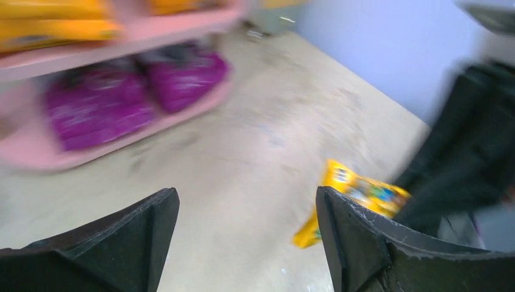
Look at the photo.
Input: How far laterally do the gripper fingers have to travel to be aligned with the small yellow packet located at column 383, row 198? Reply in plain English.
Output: About 3.9 inches to the right, I think.
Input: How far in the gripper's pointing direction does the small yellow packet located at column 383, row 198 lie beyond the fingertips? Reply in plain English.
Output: 0.9 inches more.
